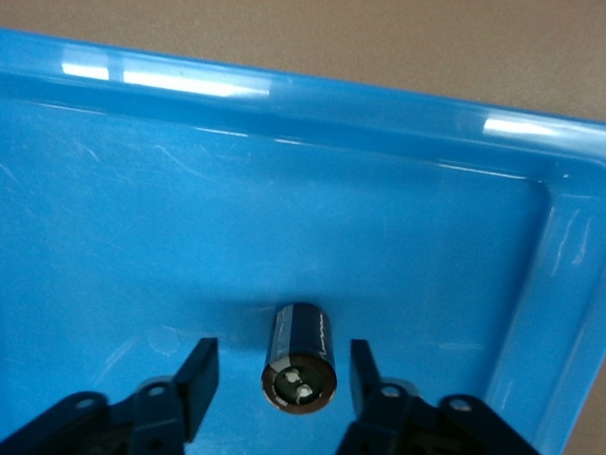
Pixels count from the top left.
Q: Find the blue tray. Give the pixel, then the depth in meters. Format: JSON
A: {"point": [285, 104], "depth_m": 0.129}
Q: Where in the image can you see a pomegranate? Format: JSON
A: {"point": null}
